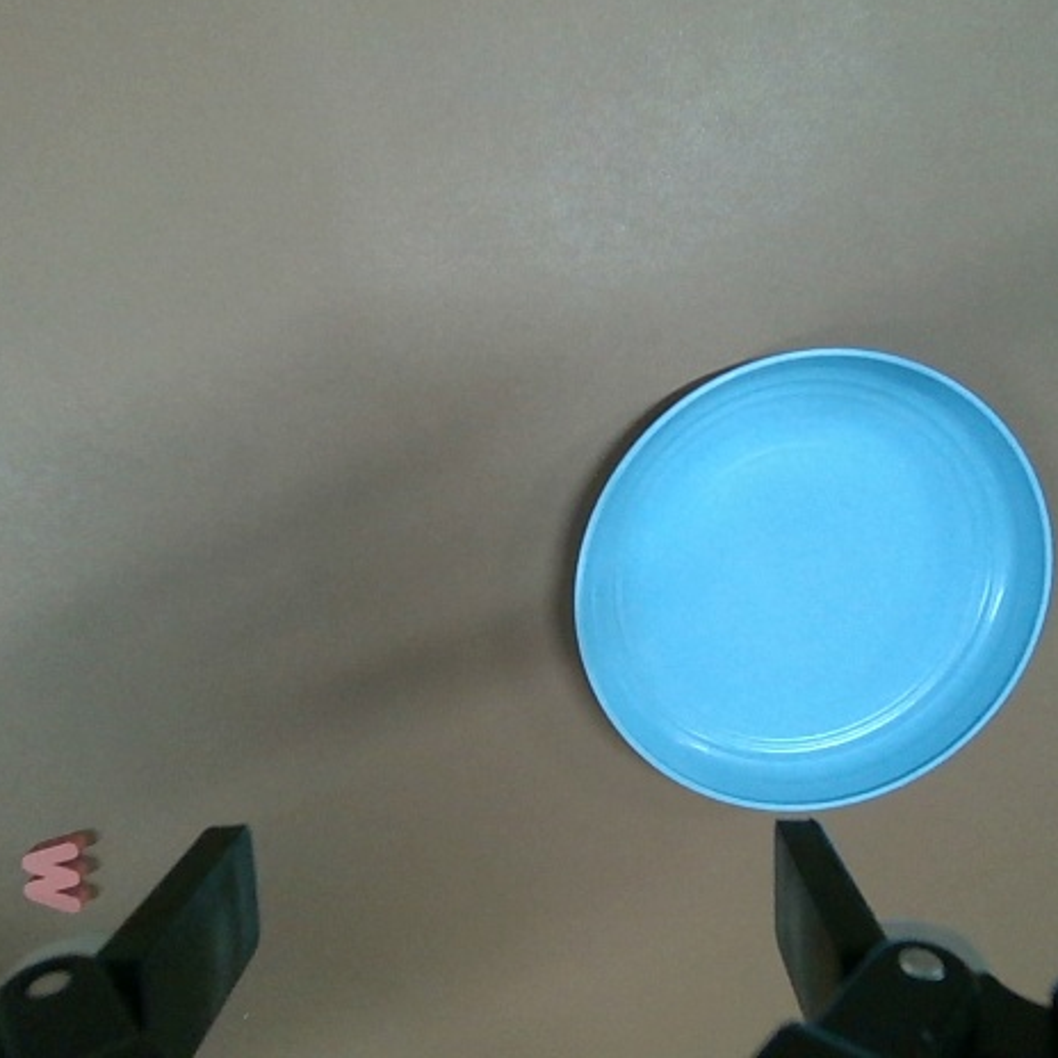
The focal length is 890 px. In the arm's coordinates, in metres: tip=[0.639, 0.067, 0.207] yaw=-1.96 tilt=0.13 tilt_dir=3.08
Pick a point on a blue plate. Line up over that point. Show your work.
Blue plate: at (815, 573)
Going straight down, the gripper lands at: (521, 537)
Offset right in the image ≈ 0.125 m
Offset up in the image ≈ -0.019 m
Image right, in the arm's axes = (cos(yaw), sin(yaw)) = (cos(-1.96), sin(-1.96)) = (-0.379, -0.925)
Image up, in the arm's axes = (-sin(yaw), cos(yaw)) = (0.925, -0.379)
Move = offset right * image right + offset up * image up = 0.125 * (-0.379, -0.925) + (-0.019) * (0.925, -0.379) = (-0.065, -0.108) m
Target = tip + move = (0.639, 0.067) + (-0.065, -0.108) = (0.574, -0.041) m
Length of the move = sqrt((-0.065)^2 + (-0.108)^2) = 0.126 m
Already lined up (within 0.02 m)? 0.126 >= 0.02, so no
